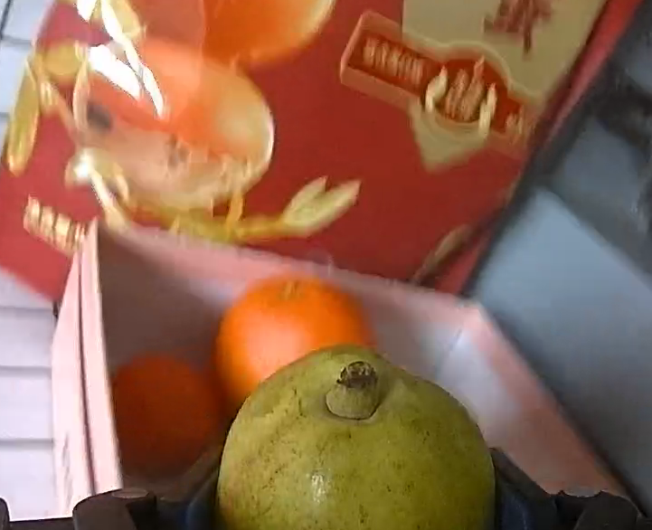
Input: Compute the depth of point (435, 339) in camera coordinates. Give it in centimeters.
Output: 33.2
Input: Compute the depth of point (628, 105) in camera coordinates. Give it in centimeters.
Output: 38.4
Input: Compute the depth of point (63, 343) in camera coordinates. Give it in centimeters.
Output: 23.9
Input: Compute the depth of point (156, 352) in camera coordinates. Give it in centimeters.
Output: 27.1
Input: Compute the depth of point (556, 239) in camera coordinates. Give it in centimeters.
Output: 37.0
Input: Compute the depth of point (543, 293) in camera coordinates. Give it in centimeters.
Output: 37.2
